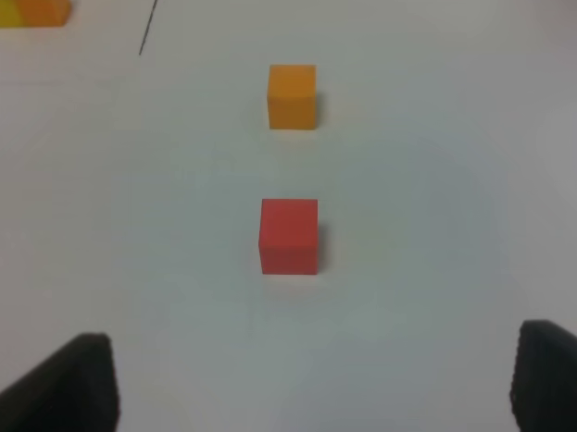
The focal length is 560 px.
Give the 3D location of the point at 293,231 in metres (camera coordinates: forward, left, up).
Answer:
(0.391, -0.003, -0.011)

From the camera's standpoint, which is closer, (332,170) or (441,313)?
(441,313)

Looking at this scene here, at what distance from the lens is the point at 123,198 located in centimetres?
46.2

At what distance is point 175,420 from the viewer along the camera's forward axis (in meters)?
0.353

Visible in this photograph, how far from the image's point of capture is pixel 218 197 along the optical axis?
0.461 meters

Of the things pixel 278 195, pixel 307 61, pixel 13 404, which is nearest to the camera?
pixel 13 404

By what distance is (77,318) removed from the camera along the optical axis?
39.7cm

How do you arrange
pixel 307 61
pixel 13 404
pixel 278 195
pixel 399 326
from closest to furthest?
pixel 13 404 → pixel 399 326 → pixel 278 195 → pixel 307 61

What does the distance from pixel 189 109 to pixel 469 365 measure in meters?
0.329

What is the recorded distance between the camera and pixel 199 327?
0.391 metres

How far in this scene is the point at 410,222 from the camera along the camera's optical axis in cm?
44.2

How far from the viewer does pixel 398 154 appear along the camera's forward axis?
0.487m

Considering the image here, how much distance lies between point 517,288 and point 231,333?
20.7 cm

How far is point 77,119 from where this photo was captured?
51.9cm

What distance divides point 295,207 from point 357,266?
0.217ft

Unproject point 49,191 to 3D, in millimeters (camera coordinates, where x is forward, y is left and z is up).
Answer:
(468, 199, 21)

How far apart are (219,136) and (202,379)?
0.737 ft

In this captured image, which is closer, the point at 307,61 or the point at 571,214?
the point at 571,214

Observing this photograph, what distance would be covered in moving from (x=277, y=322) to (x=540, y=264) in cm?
19.9

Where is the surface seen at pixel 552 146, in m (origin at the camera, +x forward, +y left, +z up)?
(0.488, -0.228, 0.060)

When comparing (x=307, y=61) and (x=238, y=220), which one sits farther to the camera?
(x=307, y=61)

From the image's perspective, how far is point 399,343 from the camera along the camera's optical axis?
1.251ft

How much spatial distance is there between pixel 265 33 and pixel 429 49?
0.171 m
